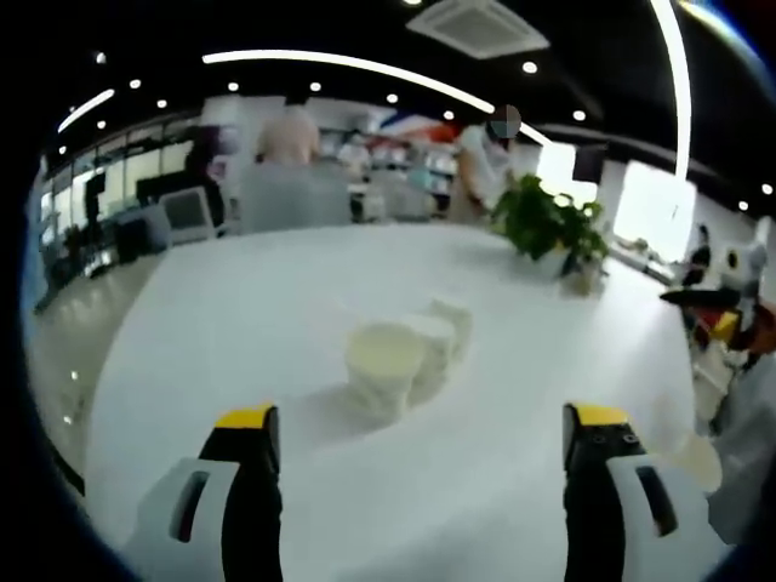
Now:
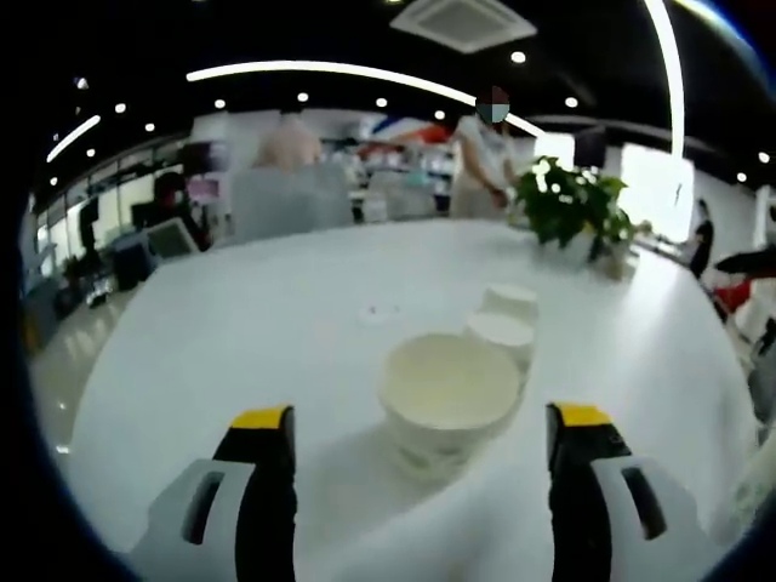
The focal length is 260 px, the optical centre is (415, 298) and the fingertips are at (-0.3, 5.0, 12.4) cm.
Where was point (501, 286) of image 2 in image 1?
[457, 294]
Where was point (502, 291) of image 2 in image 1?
[446, 300]
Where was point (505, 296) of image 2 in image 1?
[447, 304]
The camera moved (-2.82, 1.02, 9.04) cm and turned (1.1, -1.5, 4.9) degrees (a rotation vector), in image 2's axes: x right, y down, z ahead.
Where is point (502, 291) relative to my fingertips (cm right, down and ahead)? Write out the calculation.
Match in image 1: (446, 300)
Lens distortion: small
With the camera's turn undone = (446, 300) rotated by (-1.1, 1.5, -4.9) degrees = (453, 302)
Shift in x = 453 - 502 = -49 px
Pixels from centre = 453 - 415 = 38 px
Depth = (focal length * move right - pixels from centre * move ahead) / shift = (260 * (-2.82) - 38 * 9.04) / (-49) = (-733.2 - 343.52) / (-49) = -1076.72 / (-49) = 22.0 cm
Right of the camera: about 7.7 cm
Down from the camera: about -0.6 cm
Offset = (right, down, depth) - fingertips = (7.7, -0.6, 22.0) - (-0.3, 5.0, 12.4) = (8.0, -5.6, 9.6) cm
Would the fingertips close on that exact spot? no
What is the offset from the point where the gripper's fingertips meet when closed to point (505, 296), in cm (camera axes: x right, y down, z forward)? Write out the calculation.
Match in image 1: (447, 304)
Lens distortion: small
With the camera's turn undone = (447, 304) rotated by (-1.1, 1.5, -4.9) degrees = (455, 306)
Shift in x = 455 - 505 = -50 px
Pixels from centre = 455 - 415 = 40 px
Depth = (focal length * move right - pixels from centre * move ahead) / shift = (260 * (-2.82) - 40 * 9.04) / (-50) = (-733.2 - 361.6) / (-50) = -1094.8 / (-50) = 21.9 cm
Right of the camera: about 7.9 cm
Down from the camera: about -0.2 cm
Offset = (right, down, depth) - fingertips = (7.9, -0.2, 21.9) - (-0.3, 5.0, 12.4) = (8.2, -5.2, 9.5) cm
Would the fingertips close on that exact spot? no
